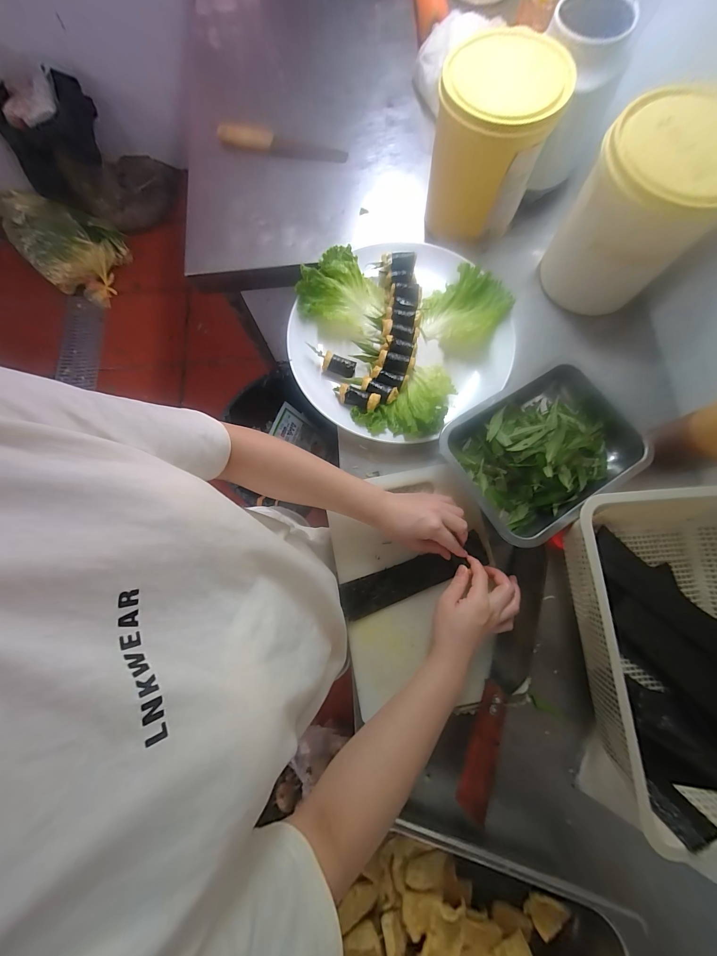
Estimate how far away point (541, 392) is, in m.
0.42
